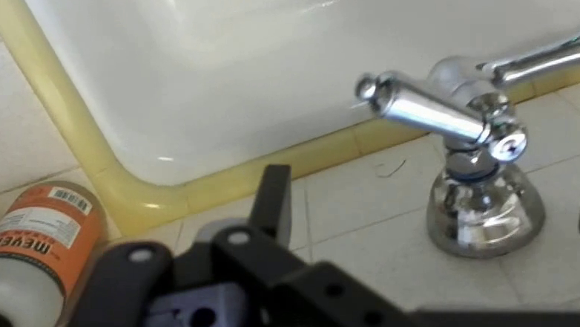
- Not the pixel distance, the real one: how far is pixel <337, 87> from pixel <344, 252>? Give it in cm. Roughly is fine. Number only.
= 16
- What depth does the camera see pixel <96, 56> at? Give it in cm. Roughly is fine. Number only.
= 45
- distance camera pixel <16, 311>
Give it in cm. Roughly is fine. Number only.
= 36
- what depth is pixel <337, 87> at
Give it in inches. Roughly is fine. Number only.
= 18
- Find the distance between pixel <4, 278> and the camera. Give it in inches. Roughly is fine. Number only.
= 14
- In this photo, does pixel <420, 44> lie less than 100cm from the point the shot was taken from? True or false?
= True.
